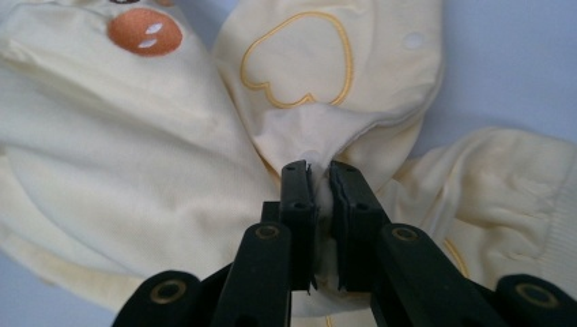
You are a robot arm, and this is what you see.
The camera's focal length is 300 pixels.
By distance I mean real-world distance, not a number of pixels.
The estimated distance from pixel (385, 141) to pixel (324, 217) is 7.1 cm.
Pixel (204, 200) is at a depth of 13.5 cm.
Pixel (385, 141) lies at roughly 14.8 cm from the camera.
